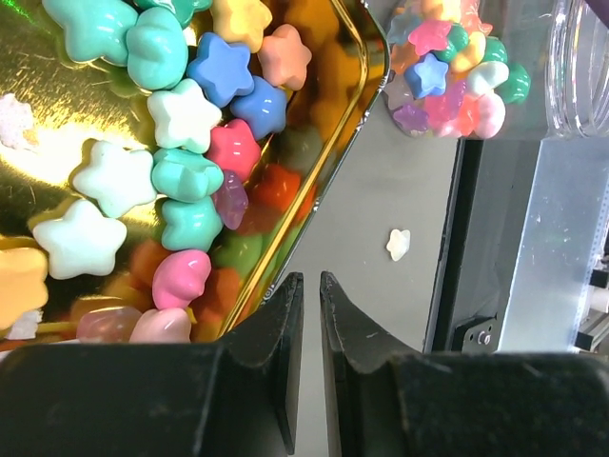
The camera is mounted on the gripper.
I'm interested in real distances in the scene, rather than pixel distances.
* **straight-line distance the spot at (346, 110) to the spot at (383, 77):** 0.017 meters
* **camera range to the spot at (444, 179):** 0.275 meters
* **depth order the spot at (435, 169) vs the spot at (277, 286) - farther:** the spot at (435, 169)
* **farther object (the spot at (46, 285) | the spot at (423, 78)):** the spot at (423, 78)
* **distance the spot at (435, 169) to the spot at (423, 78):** 0.087 meters
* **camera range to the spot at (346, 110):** 0.136 meters
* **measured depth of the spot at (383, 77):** 0.131 meters
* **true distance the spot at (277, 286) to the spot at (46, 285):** 0.072 meters
